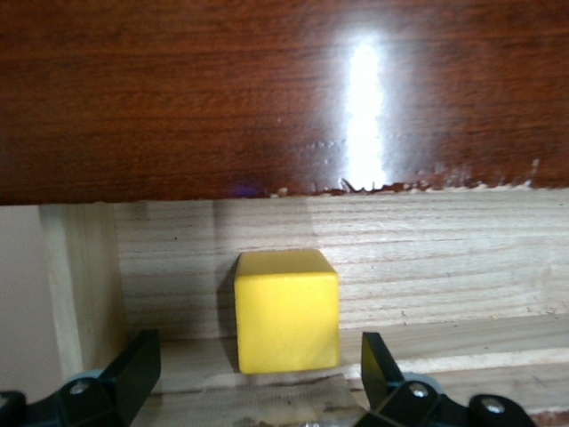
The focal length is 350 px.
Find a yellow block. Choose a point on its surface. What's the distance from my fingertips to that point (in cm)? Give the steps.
Where the fingertips would meet: pixel (264, 340), depth: about 16.4 cm
Yellow block: pixel (287, 289), depth: about 16.1 cm
Forward = object depth - fingertip depth = 16.1 - 16.4 = -0.3 cm
Right of the fingertips: about 1.1 cm
Down from the fingertips: about -2.5 cm
Total distance = sqrt(forward^2 + right^2 + down^2) = sqrt((-0.3)^2 + 1.1^2 + (-2.5)^2) = 2.7 cm
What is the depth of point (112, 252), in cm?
19.3
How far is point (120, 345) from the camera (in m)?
0.195
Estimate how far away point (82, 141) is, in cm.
11.1
